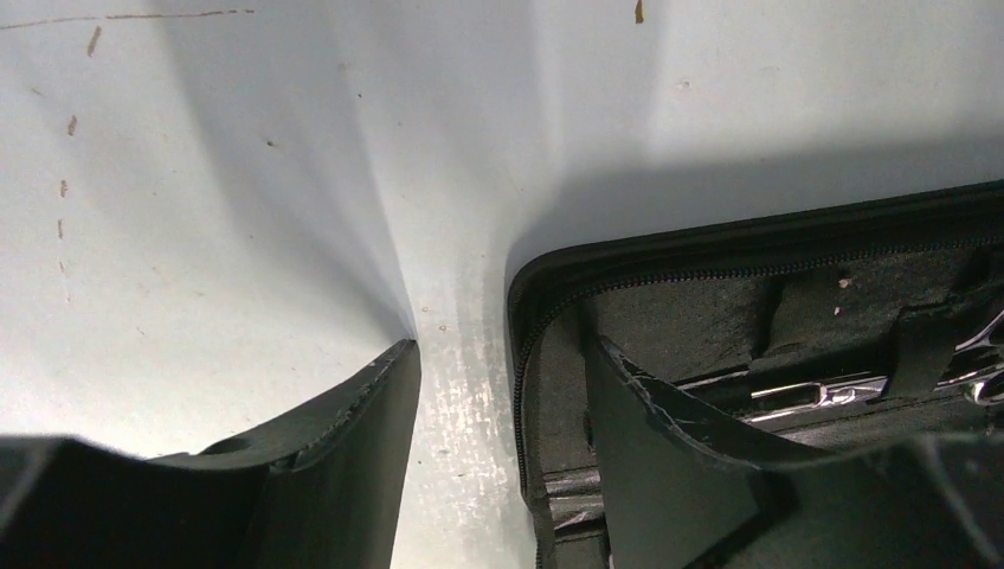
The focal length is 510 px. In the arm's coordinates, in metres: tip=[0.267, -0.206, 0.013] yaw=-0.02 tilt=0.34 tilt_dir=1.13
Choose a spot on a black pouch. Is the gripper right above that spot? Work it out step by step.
Black pouch: pixel (810, 317)
Where the gripper would land: (497, 338)
Error right in the image ≈ 0.094 m
Error up in the image ≈ 0.006 m
Image right, in the arm's axes = (cos(yaw), sin(yaw)) = (cos(-0.02), sin(-0.02)) = (1.000, -0.020)
Image up, in the arm's axes = (-sin(yaw), cos(yaw)) = (0.020, 1.000)
Move = error right · image right + error up · image up = 0.094 · (1.000, -0.020) + 0.006 · (0.020, 1.000) = (0.094, 0.004) m
Target = tip + move = (0.267, -0.206) + (0.094, 0.004) = (0.361, -0.202) m
Distance to move = √(0.094² + 0.004²) = 0.094 m
Lined up (within 0.02 m)? 0.094 ≥ 0.02, so no
